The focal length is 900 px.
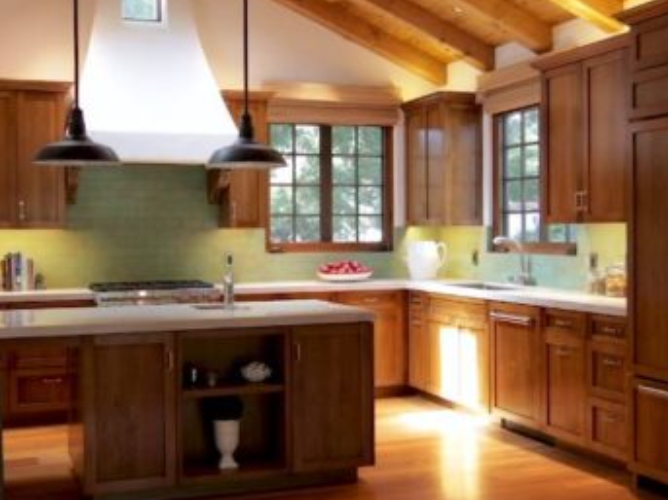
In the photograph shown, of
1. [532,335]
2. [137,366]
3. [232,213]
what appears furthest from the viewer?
[232,213]

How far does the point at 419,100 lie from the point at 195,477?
413 cm

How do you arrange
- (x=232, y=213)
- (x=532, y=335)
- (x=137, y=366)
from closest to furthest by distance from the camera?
(x=137, y=366)
(x=532, y=335)
(x=232, y=213)

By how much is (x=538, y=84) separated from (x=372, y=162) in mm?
1864

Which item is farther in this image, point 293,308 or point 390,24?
point 390,24

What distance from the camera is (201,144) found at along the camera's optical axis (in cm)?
654

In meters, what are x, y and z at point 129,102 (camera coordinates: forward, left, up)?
(6.48, 1.49, 1.08)

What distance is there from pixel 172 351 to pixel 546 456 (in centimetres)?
245

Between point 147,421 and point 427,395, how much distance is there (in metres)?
3.36

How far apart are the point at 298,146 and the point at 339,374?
3.30m

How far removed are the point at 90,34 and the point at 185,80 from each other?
0.93m

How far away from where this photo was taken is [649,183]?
4.55 m

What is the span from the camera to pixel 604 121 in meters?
5.50

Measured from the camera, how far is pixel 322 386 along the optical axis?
4.74 m

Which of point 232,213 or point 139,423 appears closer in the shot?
point 139,423

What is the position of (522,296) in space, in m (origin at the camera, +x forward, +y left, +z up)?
(5.84, -1.21, -0.30)

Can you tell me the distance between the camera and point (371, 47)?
25.6ft

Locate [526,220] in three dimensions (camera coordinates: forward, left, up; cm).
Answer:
(687, -145, 22)

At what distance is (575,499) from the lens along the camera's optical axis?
4.61 meters

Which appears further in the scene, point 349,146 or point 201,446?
point 349,146

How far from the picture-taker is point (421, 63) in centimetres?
790

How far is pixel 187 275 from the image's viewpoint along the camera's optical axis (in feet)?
23.8

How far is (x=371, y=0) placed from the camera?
6.95 metres
